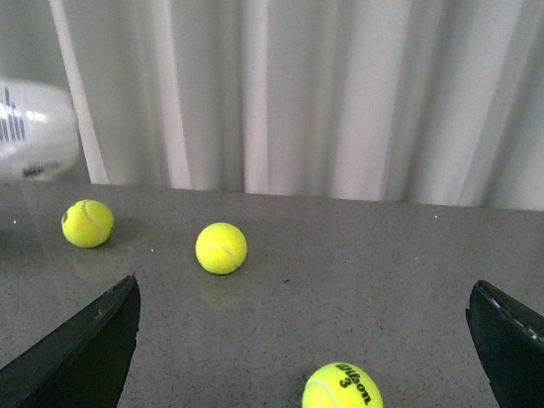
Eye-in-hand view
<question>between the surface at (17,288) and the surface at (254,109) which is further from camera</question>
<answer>The surface at (254,109).</answer>
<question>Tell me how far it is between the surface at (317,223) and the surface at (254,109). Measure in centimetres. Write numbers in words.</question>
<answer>Twenty-one centimetres.</answer>
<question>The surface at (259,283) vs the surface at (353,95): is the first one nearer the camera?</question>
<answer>Yes.</answer>
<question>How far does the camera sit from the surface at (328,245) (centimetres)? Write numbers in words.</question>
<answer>Fifty-nine centimetres.</answer>
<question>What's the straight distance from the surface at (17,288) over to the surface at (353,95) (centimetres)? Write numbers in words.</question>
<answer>Fifty-five centimetres.</answer>
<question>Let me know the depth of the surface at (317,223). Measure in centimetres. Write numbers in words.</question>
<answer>Sixty-five centimetres.</answer>
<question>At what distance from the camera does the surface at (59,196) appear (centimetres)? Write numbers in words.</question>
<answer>Sixty-nine centimetres.</answer>
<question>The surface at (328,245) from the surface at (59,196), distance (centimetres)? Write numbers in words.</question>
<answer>Forty-eight centimetres.</answer>
